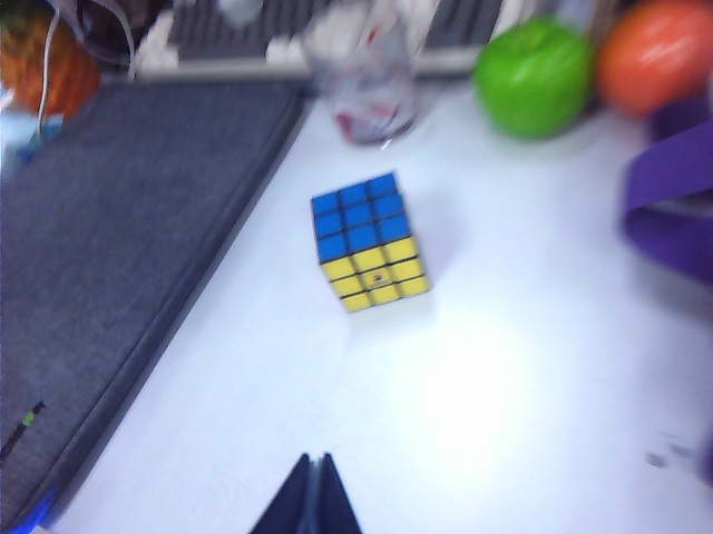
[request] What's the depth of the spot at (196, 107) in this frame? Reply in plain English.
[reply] Its depth is about 0.499 m.
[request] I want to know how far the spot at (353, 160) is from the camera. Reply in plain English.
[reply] About 0.421 m from the camera.
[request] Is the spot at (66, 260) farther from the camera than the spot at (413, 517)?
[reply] yes
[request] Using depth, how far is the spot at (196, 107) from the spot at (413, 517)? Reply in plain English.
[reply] Close to 0.419 m.
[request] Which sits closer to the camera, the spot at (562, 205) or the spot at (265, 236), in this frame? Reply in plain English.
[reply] The spot at (562, 205) is nearer the lens.
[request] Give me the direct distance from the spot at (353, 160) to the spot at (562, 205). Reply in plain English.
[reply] Roughly 0.170 m in a straight line.
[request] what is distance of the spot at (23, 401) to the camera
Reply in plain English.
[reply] I'd estimate 0.333 m.
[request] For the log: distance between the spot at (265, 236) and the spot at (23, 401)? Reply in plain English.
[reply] That's roughly 0.195 m.
